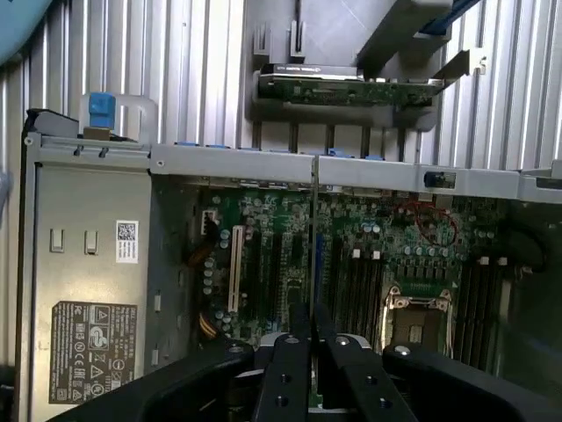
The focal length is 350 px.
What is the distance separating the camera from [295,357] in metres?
0.098

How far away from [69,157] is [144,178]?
0.043 metres

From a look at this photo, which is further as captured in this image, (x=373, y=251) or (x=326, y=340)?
(x=373, y=251)

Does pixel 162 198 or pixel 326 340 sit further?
pixel 162 198

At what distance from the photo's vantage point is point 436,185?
21.1 centimetres

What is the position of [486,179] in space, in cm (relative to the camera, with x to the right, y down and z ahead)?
(12.7, -2.2, 21.1)

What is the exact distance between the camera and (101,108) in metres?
0.203

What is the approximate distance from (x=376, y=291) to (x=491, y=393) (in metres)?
0.298

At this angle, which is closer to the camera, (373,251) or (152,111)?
(152,111)

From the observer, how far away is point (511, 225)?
0.367 meters

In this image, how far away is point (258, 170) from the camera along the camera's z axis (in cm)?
20.2

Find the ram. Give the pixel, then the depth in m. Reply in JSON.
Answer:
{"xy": [356, 290], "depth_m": 0.367}

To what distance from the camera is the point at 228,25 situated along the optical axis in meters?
0.360

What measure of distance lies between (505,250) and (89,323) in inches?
15.64

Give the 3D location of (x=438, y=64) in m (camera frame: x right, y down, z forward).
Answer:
(0.171, -0.163, 0.370)

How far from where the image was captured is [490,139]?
38.4 cm

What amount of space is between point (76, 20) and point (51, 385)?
34.3cm

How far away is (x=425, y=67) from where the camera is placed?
1.209 ft
